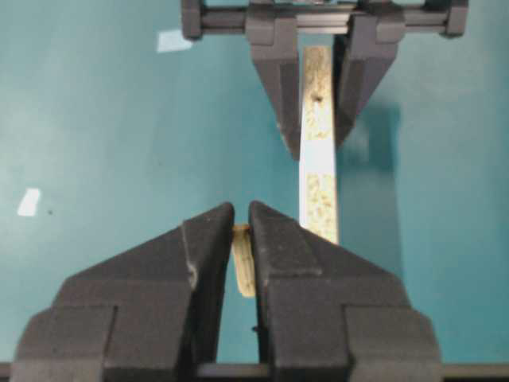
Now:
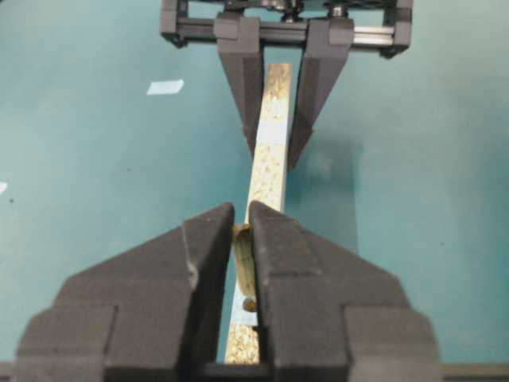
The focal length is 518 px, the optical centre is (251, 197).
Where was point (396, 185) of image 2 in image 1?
[436, 166]
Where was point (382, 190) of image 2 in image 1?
[423, 174]
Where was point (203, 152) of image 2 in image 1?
[234, 135]
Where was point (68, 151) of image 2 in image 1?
[92, 144]
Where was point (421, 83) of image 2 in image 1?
hidden
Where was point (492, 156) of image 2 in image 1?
out of view
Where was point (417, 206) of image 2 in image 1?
[458, 193]
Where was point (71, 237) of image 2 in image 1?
hidden
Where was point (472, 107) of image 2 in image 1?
out of view
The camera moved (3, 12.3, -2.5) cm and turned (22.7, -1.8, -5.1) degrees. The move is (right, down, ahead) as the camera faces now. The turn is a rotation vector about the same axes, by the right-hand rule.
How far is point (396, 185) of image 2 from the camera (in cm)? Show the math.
Match in image 1: (436, 166)
Lens distortion: small
Corrected for the turn = (436, 166) rotated by (-22.7, 1.8, 5.1) degrees = (460, 398)
Disparity in y = 398 − 185 = 213 px
Pixels from centre = 398 − 197 = 201 px
Depth = (focal length × move down − pixels from centre × move ahead) ÷ disparity = (518 × 12.3 − 201 × (-2.5)) ÷ 213 = (6371.4 − (-502.5)) ÷ 213 = 6873.9 ÷ 213 = 32.3 cm
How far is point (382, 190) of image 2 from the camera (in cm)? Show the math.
Match in image 1: (423, 174)
Lens distortion: small
Corrected for the turn = (423, 174) rotated by (-22.7, 1.8, 5.1) degrees = (446, 406)
Disparity in y = 406 − 190 = 216 px
Pixels from centre = 406 − 197 = 209 px
Depth = (focal length × move down − pixels from centre × move ahead) ÷ disparity = (518 × 12.3 − 209 × (-2.5)) ÷ 216 = (6371.4 − (-522.5)) ÷ 216 = 6893.9 ÷ 216 = 31.9 cm
